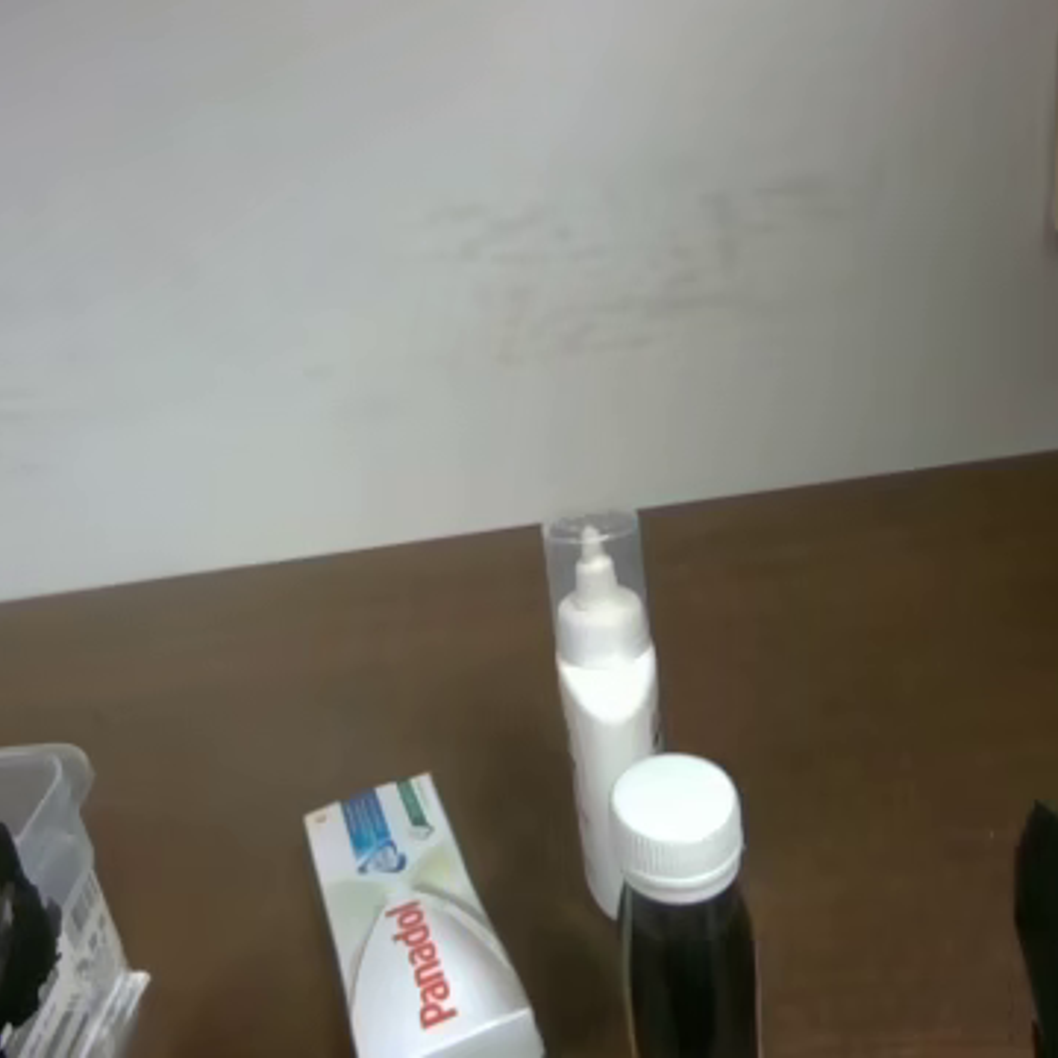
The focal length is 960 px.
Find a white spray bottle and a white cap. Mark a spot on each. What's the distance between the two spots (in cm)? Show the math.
White spray bottle: pixel (603, 674), depth: about 29.1 cm
White cap: pixel (677, 797), depth: about 22.1 cm
Offset across the image: about 2.0 cm
Depth offset = 29.1 - 22.1 = 7.0 cm
Total distance = sqrt(offset across the image^2 + depth offset^2) = sqrt(2.0^2 + 7.0^2) = 7.3 cm
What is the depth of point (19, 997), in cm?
8.7
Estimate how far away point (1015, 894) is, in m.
0.088
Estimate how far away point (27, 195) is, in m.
0.573
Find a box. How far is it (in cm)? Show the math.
Position in the image: (427, 974)
Opposite edges: (338, 961), (483, 913)
Size in the image = sqrt((483 - 338)^2 + (961 - 913)^2) = 153 px
Physical size: about 4.9 cm
Distance from the camera = focal length * physical size / size in the image = 960 * 4.9 / 153 = 30.7 cm
